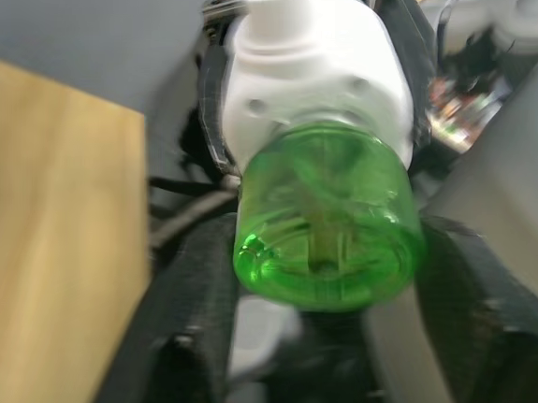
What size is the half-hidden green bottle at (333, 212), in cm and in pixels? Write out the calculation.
Actual size: about 4.3 cm
Edges: (323, 310), (343, 123)
Size in pixels = sqrt((343 - 323)^2 + (310 - 123)^2) = 188 px
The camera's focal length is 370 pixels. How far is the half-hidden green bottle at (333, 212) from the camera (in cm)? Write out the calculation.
Distance = focal length * actual size / size in pixels = 370 * 4.3 / 188 = 8.5 cm
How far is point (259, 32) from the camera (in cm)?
8.5
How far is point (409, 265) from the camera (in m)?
0.078
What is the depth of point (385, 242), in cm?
7.5
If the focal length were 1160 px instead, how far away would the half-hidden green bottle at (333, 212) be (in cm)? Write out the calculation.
Distance = focal length * actual size / size in pixels = 1160 * 4.3 / 188 = 26.5 cm
